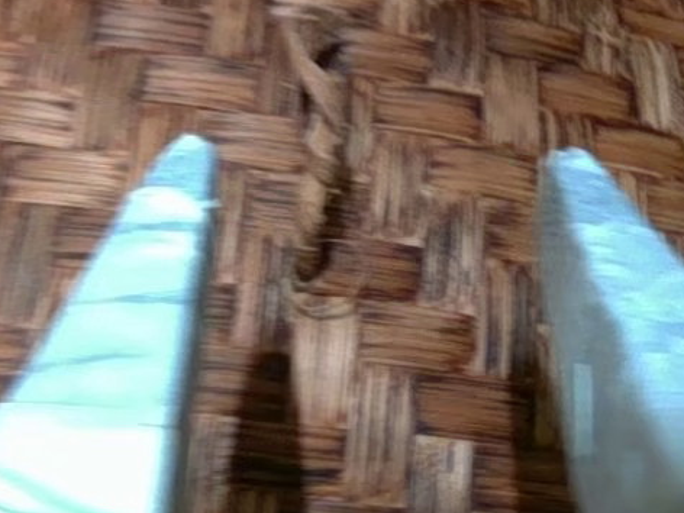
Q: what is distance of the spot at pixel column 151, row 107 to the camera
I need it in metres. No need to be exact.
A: I'd estimate 0.20 metres.
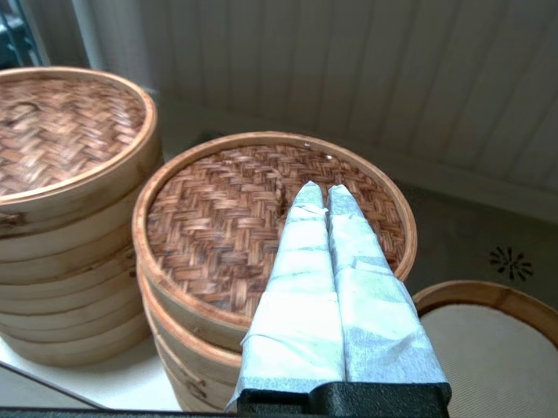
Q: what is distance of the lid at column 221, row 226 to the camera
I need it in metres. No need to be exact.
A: I'd estimate 0.35 metres.
